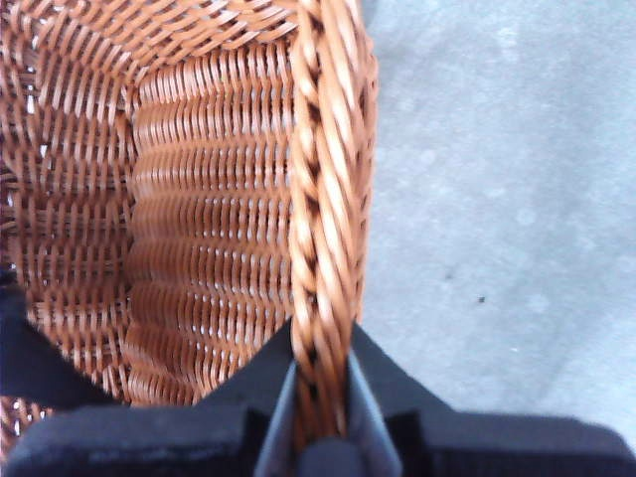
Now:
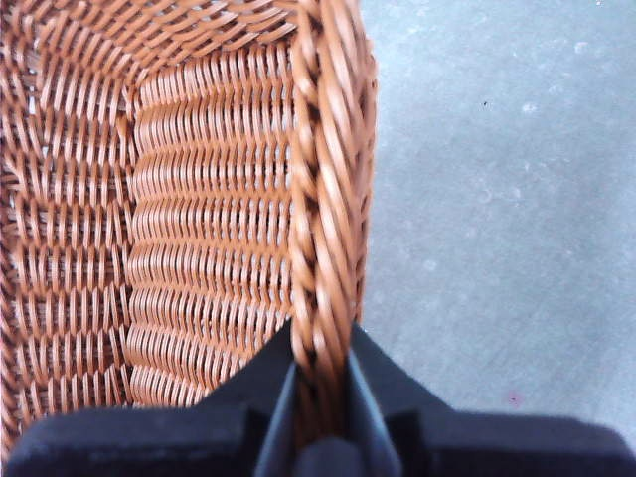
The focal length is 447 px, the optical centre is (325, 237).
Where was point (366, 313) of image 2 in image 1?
[517, 323]
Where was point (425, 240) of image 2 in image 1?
[623, 224]
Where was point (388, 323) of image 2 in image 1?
[550, 342]
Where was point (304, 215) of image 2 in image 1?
moved
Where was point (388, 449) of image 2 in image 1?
on the gripper
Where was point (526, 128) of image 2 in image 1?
out of view
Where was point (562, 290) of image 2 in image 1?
out of view
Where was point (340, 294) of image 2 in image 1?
moved
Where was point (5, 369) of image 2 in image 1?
out of view
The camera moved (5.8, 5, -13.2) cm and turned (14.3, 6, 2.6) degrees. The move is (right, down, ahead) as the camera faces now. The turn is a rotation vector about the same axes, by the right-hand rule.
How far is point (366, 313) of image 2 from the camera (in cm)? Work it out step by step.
In image 1: (517, 323)
Lens distortion: small
Corrected for the turn = (517, 323) rotated by (-14.3, -6, -2.6) degrees = (483, 433)
Disparity in y = 433 - 313 = 120 px
Pixels from centre = 433 - 237 = 196 px
Depth = (focal length * move down - pixels from centre * move ahead) / disparity = (447 * 5 - 196 * (-13.2)) / 120 = (2235 - (-2587.2)) / 120 = 4822.2 / 120 = 40.2 cm
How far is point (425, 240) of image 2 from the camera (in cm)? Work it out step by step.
In image 1: (623, 224)
Lens distortion: small
Corrected for the turn = (623, 224) rotated by (-14.3, -6, -2.6) degrees = (566, 322)
Disparity in x = 566 - 425 = 141 px
Pixels from centre = 566 - 325 = 241 px
Depth = (focal length * move right - pixels from centre * move ahead) / disparity = (447 * 5.8 - 241 * (-13.2)) / 141 = (2592.6 - (-3181.2)) / 141 = 5773.8 / 141 = 40.9 cm
